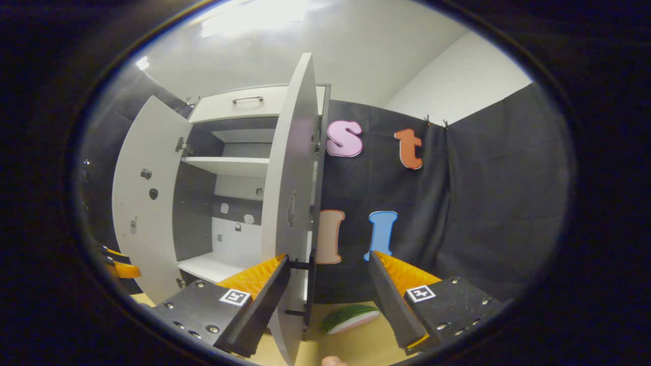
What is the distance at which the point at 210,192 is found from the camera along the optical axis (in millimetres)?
606

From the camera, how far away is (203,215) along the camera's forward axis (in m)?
0.552

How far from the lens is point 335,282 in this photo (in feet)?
2.420

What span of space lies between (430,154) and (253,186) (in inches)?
38.45

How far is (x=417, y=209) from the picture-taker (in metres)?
0.777

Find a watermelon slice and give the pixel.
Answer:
[349,318]

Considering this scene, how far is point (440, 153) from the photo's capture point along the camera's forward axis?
816mm

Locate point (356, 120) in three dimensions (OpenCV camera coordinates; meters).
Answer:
(0.169, -0.416, 0.815)

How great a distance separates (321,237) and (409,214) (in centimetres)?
48.4

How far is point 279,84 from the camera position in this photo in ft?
1.446

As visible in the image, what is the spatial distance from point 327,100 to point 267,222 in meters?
0.454

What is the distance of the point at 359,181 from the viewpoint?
0.773 meters

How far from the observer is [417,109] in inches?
50.65

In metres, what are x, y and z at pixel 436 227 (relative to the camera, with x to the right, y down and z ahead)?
(0.634, 0.264, 0.747)

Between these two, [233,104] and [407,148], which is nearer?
[233,104]

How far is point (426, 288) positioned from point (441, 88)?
1.679 metres

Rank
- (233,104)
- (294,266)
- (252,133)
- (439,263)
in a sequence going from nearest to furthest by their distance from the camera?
(294,266) → (233,104) → (252,133) → (439,263)

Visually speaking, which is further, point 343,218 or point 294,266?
point 343,218
